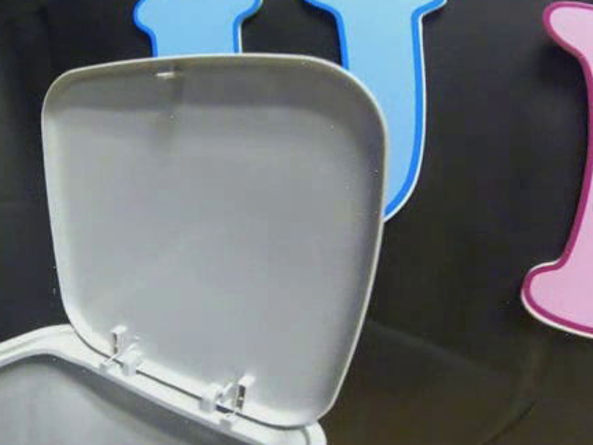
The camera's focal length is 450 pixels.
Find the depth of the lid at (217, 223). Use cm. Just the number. 21.5
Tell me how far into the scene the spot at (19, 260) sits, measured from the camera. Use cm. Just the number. 55.1
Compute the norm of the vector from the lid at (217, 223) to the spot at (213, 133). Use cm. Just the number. 5.0
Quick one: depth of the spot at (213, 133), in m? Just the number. 0.204
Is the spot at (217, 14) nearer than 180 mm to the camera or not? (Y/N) N
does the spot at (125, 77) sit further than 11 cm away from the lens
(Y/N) Y
